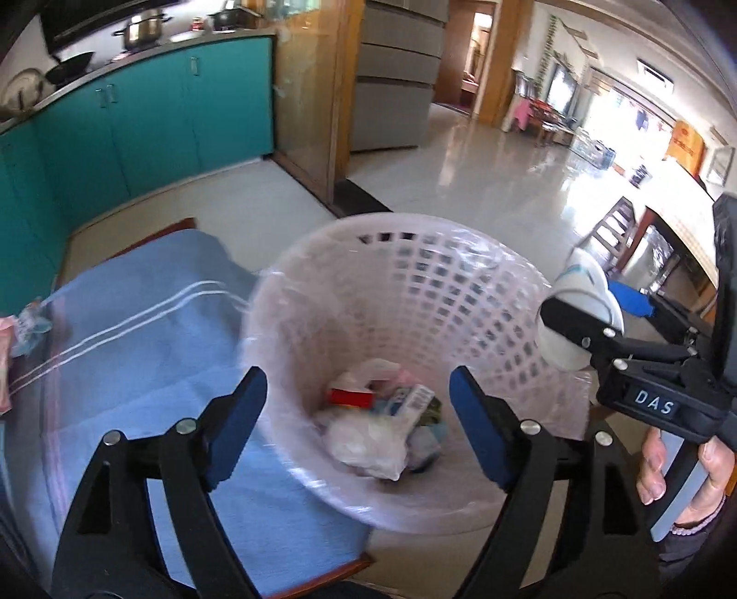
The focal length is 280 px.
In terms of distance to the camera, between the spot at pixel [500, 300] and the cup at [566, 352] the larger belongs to the spot at pixel [500, 300].
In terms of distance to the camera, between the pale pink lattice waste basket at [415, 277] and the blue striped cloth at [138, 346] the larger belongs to the pale pink lattice waste basket.
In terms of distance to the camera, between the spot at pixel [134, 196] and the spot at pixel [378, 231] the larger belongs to the spot at pixel [134, 196].
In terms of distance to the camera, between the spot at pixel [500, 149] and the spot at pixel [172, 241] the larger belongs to the spot at pixel [500, 149].
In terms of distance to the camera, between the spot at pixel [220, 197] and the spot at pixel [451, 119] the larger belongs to the spot at pixel [451, 119].
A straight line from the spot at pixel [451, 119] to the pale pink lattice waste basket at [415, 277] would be 361.1 centimetres long.
